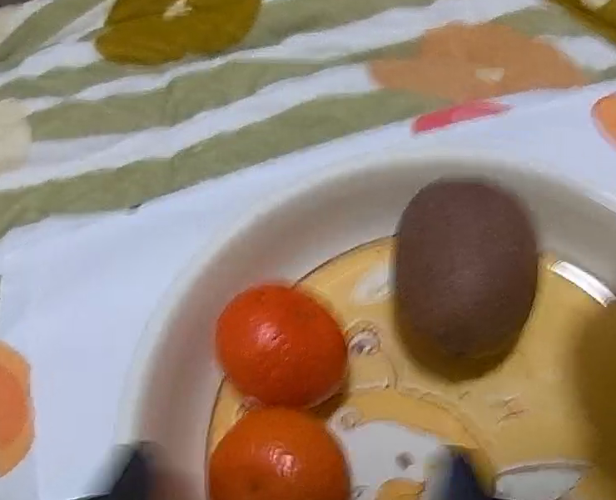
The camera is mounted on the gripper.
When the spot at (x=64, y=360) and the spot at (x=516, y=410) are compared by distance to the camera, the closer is the spot at (x=516, y=410).
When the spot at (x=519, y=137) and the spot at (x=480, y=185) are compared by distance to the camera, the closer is the spot at (x=480, y=185).
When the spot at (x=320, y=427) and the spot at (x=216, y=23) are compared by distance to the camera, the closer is the spot at (x=320, y=427).
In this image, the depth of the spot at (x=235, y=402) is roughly 6 inches.
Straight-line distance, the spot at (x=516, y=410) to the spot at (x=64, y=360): 6 inches.
